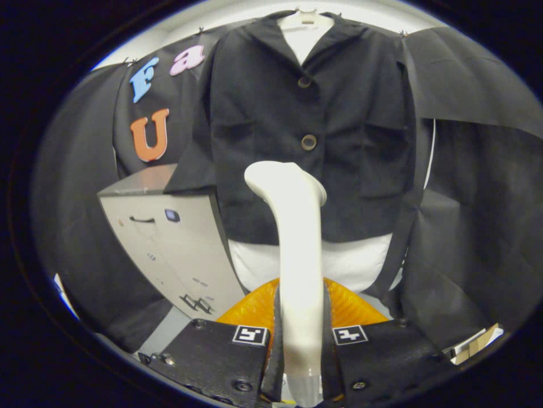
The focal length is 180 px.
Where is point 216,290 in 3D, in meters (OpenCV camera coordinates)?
(-0.198, 0.327, 0.528)

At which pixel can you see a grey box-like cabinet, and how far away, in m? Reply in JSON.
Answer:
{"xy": [175, 243], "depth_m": 0.443}

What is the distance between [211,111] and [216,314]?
33.51 inches

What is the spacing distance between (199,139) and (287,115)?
8.40 inches

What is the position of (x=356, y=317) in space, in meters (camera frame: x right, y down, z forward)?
(0.043, 0.072, 0.073)

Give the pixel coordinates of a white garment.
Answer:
[302,34]

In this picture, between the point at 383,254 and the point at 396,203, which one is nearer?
the point at 396,203

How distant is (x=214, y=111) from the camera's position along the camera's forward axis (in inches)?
11.29

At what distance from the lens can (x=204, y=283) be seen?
0.518 metres

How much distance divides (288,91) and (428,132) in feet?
2.555

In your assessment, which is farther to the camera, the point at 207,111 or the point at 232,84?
the point at 207,111

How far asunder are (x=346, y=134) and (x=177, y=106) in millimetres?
856

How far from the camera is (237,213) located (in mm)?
332

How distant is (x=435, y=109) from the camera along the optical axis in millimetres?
403

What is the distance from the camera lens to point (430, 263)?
608 millimetres

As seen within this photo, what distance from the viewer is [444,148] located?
490mm

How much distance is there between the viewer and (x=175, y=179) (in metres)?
0.342

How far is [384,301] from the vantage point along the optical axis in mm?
932

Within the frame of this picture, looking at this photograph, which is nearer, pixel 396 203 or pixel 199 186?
pixel 396 203

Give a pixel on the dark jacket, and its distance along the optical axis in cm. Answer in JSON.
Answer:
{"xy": [277, 130], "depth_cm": 27.9}
